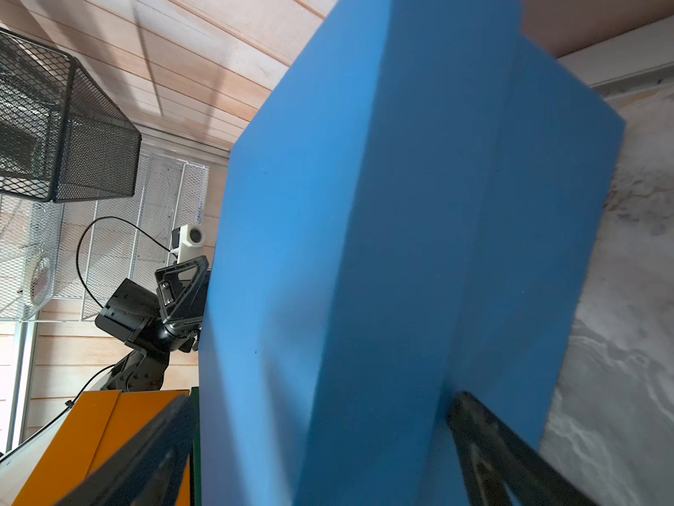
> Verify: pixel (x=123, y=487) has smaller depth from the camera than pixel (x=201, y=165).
Yes.
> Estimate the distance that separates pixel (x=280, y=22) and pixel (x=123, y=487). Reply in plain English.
I get 10.4 inches.
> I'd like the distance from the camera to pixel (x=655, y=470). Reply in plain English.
I'd estimate 4.1 inches.
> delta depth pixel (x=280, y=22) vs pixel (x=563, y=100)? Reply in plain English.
Estimated 4.5 inches.
